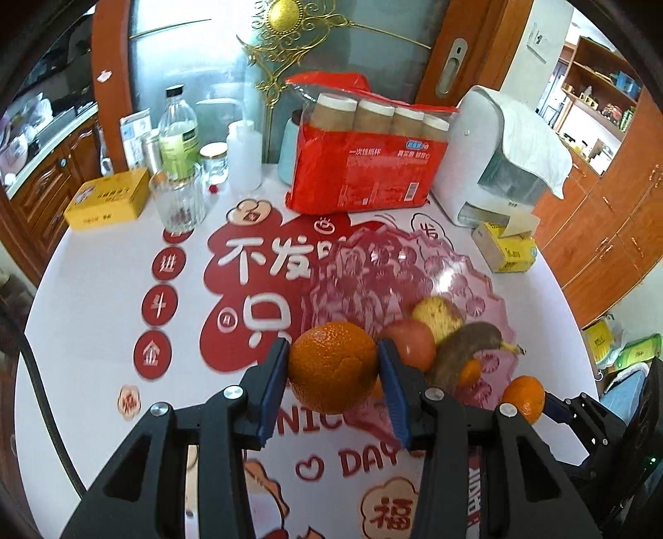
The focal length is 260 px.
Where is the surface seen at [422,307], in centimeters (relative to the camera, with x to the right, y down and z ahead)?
(11.1, 3.1, 29.1)

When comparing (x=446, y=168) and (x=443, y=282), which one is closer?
(x=443, y=282)

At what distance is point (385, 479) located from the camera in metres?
0.21

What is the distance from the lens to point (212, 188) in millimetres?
404

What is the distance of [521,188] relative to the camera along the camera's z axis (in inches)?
16.04

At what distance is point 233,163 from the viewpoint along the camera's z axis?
14.72 inches

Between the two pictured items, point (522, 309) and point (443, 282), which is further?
point (522, 309)

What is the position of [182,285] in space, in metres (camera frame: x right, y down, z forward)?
(-0.196, 0.005, 0.299)

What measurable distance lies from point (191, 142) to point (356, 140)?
0.28m

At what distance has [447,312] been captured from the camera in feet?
0.90

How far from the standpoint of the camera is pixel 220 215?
1.252 ft

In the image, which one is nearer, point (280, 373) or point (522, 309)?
point (280, 373)

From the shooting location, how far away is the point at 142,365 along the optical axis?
22.8 centimetres

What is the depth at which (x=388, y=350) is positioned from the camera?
0.11m

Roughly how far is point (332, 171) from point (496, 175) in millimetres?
314

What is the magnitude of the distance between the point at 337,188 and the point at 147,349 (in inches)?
13.73

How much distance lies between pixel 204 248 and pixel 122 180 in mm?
248

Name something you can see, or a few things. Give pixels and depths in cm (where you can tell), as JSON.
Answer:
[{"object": "white dispenser", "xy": [484, 166], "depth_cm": 35.4}, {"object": "orange", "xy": [333, 367], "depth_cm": 9.9}, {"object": "red cup pack", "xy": [364, 166], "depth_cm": 35.7}, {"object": "bench", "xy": [83, 331]}]
